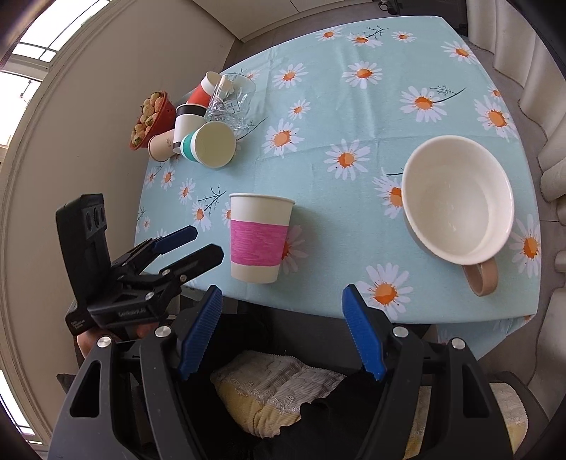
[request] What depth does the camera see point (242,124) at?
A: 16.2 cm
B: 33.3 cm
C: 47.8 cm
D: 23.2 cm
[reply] B
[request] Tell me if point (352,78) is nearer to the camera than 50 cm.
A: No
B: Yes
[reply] B
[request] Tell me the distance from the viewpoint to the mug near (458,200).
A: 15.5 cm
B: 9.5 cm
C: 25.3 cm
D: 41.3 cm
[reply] A
